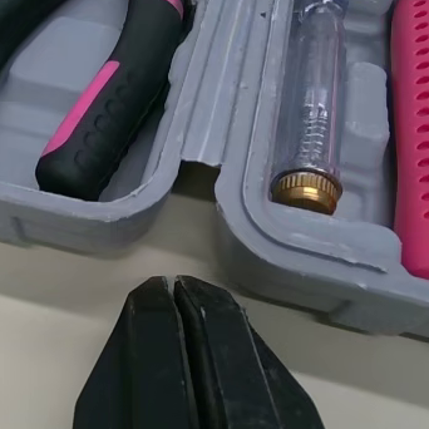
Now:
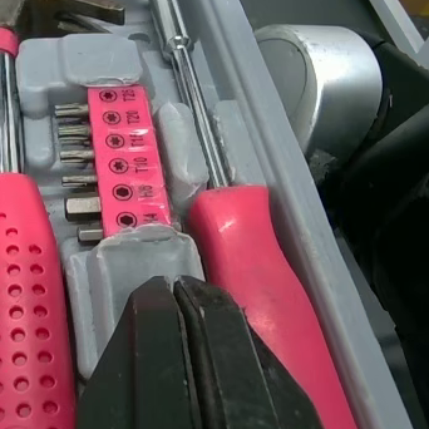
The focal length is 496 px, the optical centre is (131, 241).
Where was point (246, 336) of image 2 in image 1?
on the gripper
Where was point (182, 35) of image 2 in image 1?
out of view
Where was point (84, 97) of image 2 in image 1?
out of view
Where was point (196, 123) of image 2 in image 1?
out of view
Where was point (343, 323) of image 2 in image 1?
out of view
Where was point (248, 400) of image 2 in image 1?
on the gripper
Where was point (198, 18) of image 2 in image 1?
out of view
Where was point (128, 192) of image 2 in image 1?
out of view
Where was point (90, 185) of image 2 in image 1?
out of view
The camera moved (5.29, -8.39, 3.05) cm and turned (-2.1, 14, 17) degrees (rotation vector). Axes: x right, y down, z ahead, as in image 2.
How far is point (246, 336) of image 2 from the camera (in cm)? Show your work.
Same point in image 1: it moves with the camera, so can't triangulate
Depth ≈ 7.3 cm
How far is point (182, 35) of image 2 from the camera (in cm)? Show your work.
Same point in image 1: out of view, so can't triangulate
Depth ≈ 14.5 cm
